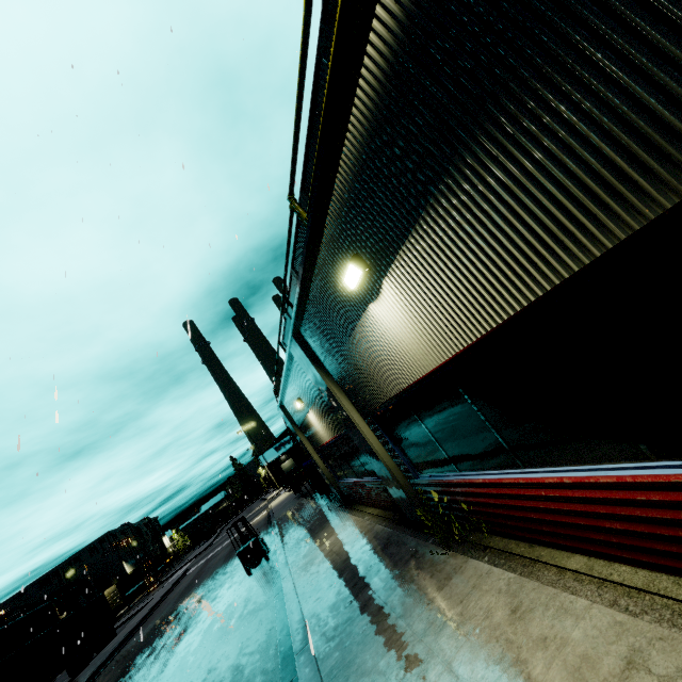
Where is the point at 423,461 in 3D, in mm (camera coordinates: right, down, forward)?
(1530, 2240, 6316)

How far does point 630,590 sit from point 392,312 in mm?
3548

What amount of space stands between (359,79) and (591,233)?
7.51 feet

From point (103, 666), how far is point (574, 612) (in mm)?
27672

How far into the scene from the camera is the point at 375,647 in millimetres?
4562

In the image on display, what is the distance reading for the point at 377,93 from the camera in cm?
289

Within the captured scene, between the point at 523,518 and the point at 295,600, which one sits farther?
the point at 295,600

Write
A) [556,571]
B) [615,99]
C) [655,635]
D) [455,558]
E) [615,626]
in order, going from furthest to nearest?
[455,558] > [556,571] > [615,626] > [655,635] > [615,99]

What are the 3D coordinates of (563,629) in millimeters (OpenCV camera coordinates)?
(1988, 2579, 3051)

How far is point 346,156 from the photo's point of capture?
3594 mm

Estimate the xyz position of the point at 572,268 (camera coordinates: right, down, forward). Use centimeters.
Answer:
(159, -50, 233)

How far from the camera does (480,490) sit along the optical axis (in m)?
4.90

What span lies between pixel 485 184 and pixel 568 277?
90 centimetres

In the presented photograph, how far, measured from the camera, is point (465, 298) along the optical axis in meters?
3.27

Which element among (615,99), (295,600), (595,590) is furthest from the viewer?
(295,600)

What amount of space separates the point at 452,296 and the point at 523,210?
1113mm

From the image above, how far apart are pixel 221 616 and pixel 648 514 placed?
14.6 m

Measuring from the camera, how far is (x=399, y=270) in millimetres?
3854

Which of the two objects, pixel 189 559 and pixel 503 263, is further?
pixel 189 559

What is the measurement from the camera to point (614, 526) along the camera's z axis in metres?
3.21

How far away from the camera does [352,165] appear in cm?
360

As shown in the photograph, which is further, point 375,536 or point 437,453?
point 375,536

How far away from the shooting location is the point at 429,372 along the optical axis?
4398mm
